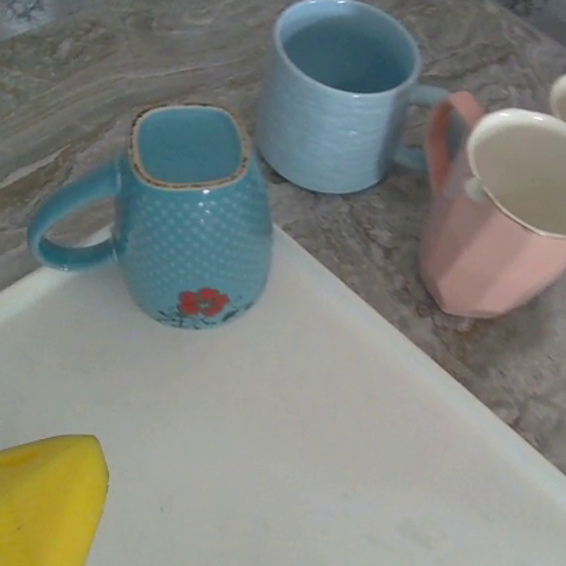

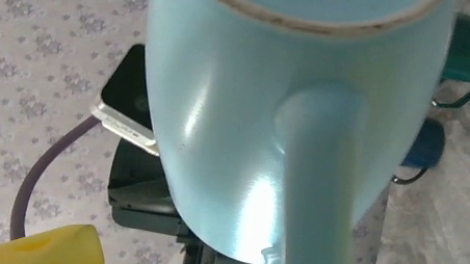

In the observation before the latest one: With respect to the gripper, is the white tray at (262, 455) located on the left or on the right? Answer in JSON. {"estimate": "left"}
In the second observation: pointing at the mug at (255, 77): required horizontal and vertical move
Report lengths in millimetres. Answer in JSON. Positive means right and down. {"right_mm": -7, "down_mm": -43}
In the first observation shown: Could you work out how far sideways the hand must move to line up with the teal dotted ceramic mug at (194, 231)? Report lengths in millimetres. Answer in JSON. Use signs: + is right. {"right_mm": -77}
